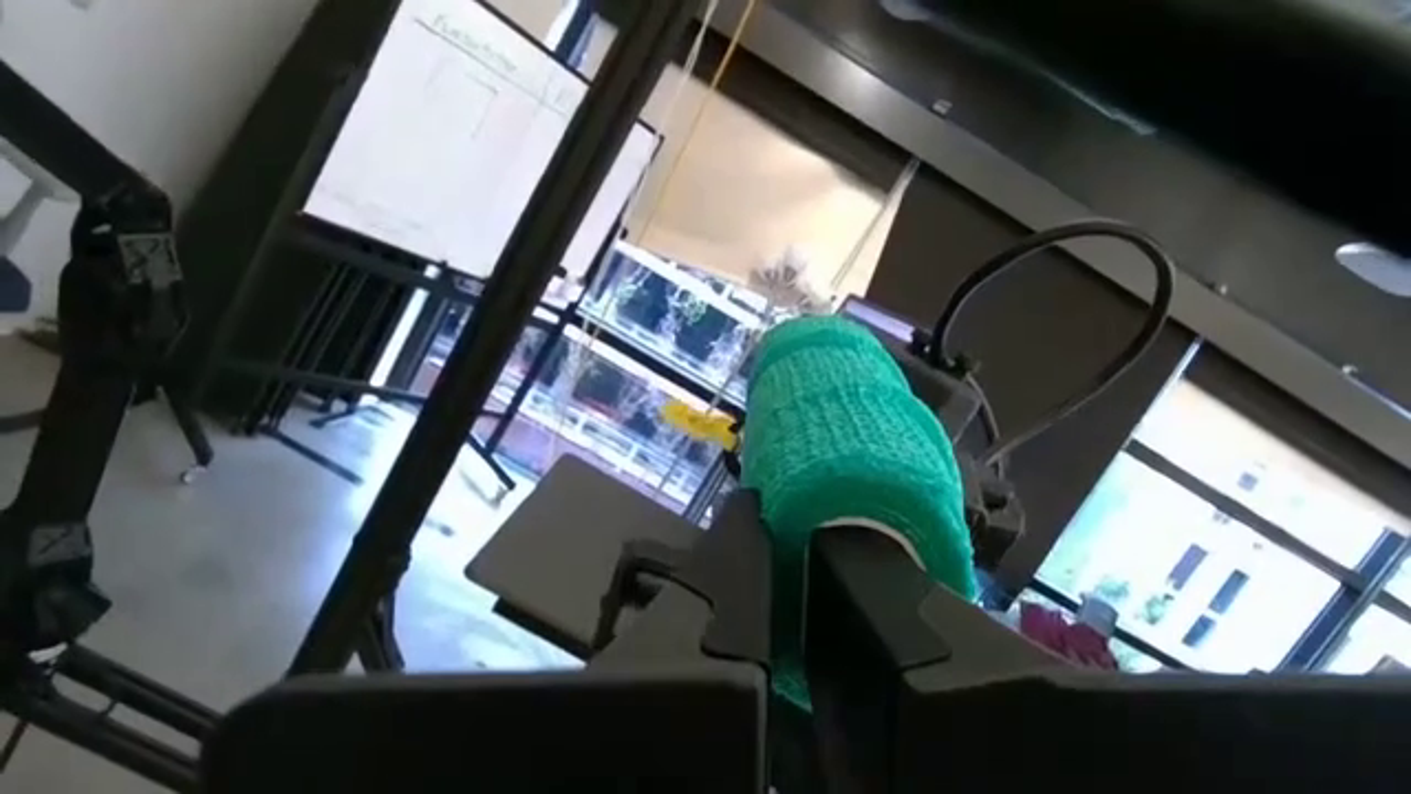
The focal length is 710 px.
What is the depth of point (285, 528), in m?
2.241
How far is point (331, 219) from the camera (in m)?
2.426
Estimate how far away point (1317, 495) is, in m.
3.356
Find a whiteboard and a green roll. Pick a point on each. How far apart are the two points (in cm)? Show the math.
Whiteboard: pixel (468, 98), depth ≈ 261.7 cm
Green roll: pixel (845, 451), depth ≈ 9.2 cm
Difference in the image plane ≈ 146.7 cm
Depth difference = 261.7 − 9.2 = 252.5 cm
Total distance = √(difference in the image plane² + depth difference²) = √(146.7² + 252.5²) = 292.0 cm
